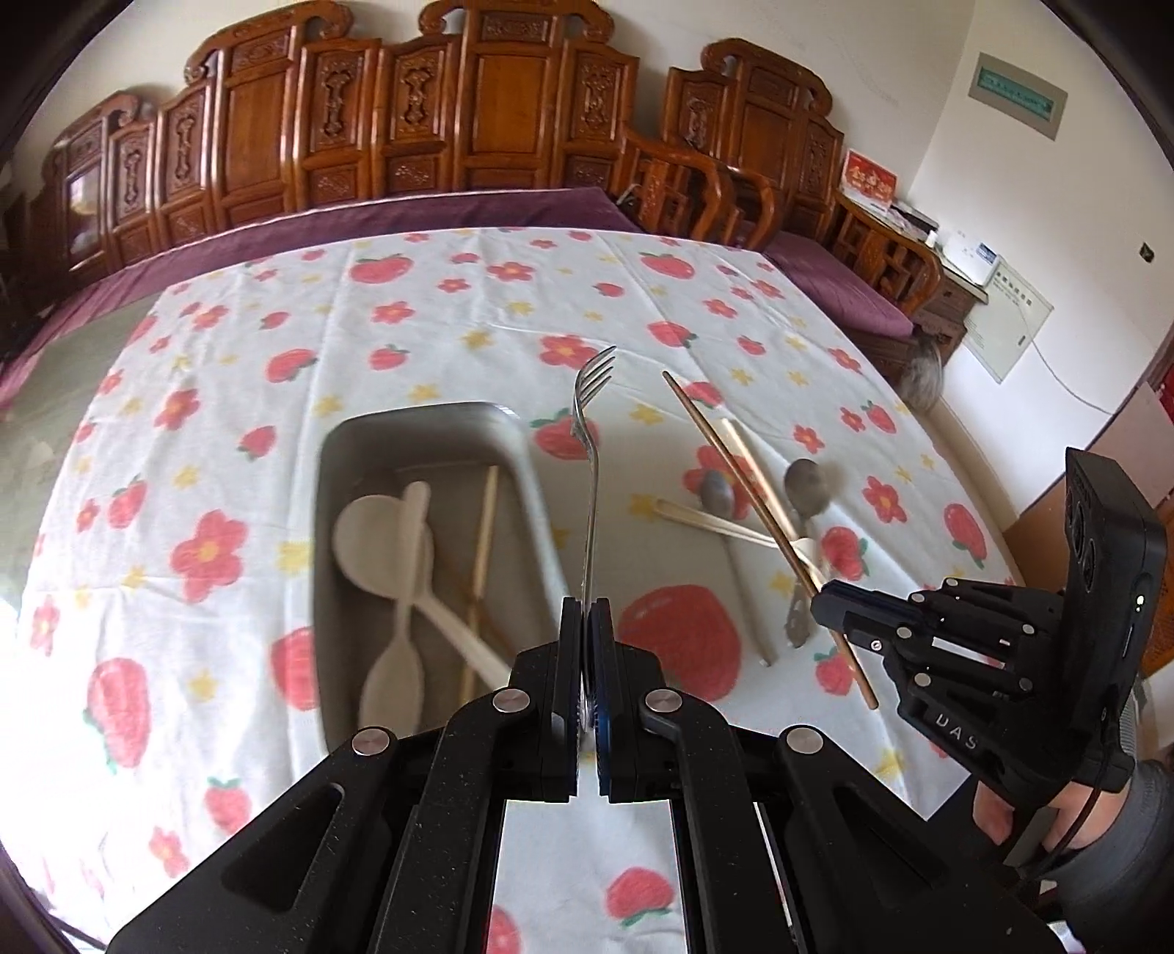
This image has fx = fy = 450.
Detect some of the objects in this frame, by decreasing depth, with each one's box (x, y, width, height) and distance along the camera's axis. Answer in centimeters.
- purple seat cushion: [0, 188, 639, 220], 94.8 cm
- purple seat cushion: [765, 233, 149, 105], 90.7 cm
- carved wooden armchair: [610, 125, 132, 120], 82.5 cm
- metal spoon: [784, 459, 47, 189], 33.3 cm
- metal spoon: [699, 470, 78, 196], 31.4 cm
- gray metal tray: [313, 403, 254, 346], 28.7 cm
- white plastic spoon: [334, 495, 176, 194], 22.9 cm
- white plastic spoon: [335, 482, 95, 256], 19.5 cm

